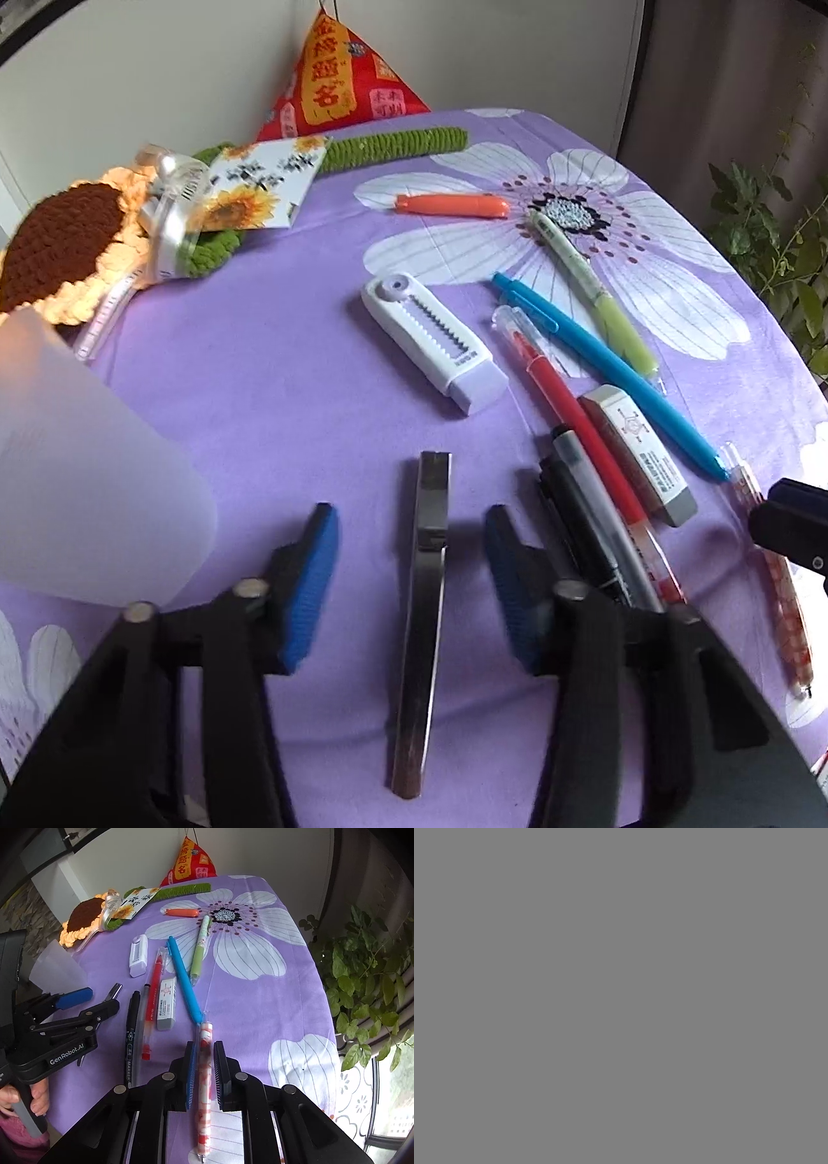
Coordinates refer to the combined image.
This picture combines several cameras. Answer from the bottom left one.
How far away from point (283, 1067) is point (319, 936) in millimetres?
502

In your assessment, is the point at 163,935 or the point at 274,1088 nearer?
the point at 274,1088

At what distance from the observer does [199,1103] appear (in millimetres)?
112

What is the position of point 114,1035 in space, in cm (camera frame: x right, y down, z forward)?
(-10.4, 3.5, 16.0)

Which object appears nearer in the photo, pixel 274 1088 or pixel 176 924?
pixel 274 1088

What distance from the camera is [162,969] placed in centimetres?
18.6

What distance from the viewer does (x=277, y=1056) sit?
0.400 ft

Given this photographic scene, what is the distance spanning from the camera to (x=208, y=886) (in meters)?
0.265

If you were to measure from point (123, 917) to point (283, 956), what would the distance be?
288 mm

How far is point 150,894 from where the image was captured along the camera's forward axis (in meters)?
0.266

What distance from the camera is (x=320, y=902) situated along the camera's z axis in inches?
18.69

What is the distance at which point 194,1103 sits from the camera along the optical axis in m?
0.116

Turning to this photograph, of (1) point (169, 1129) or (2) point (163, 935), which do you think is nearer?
(1) point (169, 1129)

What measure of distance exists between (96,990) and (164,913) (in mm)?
184

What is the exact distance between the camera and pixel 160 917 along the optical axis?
255mm

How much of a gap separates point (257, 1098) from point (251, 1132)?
2.0cm

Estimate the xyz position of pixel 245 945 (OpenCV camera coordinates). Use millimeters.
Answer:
(50, -73, 185)
